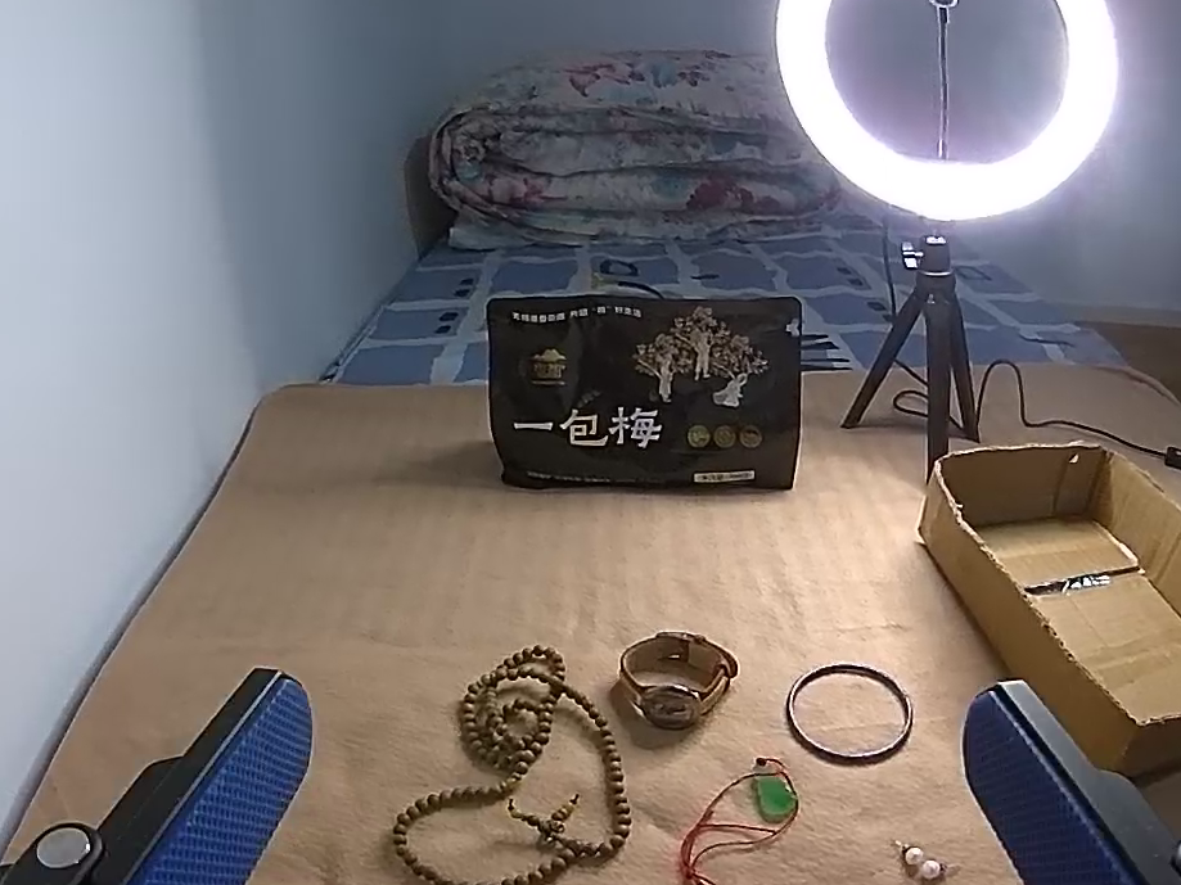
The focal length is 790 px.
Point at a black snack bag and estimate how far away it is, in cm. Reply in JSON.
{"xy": [608, 385], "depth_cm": 59.7}
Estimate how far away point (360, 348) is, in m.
0.95
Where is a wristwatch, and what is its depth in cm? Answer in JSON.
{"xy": [672, 676], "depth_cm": 44.3}
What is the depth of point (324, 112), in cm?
86.5
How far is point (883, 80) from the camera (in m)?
0.52
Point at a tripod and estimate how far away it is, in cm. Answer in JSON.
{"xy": [936, 298], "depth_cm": 59.2}
